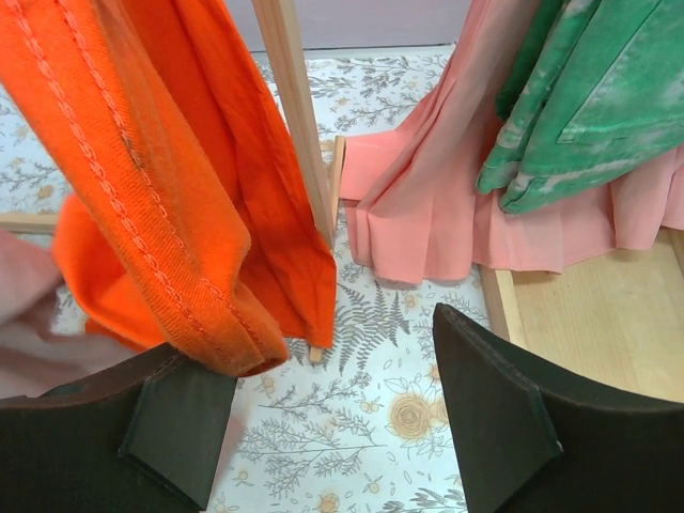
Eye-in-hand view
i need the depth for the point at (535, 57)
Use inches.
Approximately 11.6 inches.
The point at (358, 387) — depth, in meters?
Close to 0.444 meters.
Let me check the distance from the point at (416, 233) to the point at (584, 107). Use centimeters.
The distance is about 20.4 centimeters.
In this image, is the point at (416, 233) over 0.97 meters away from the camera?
no
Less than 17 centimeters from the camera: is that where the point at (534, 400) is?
yes
